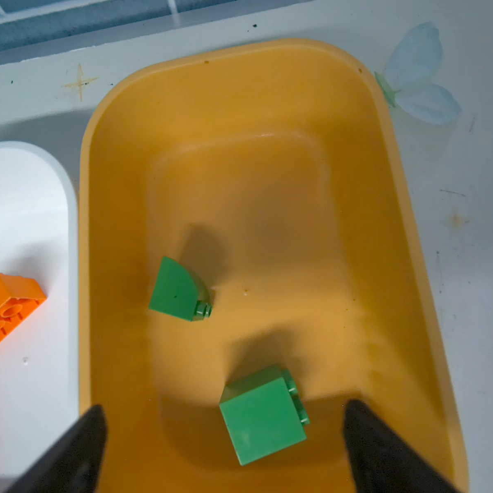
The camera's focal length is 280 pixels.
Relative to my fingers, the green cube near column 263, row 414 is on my right.
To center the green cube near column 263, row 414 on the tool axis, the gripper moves 2.4 cm to the right and 5.2 cm down.
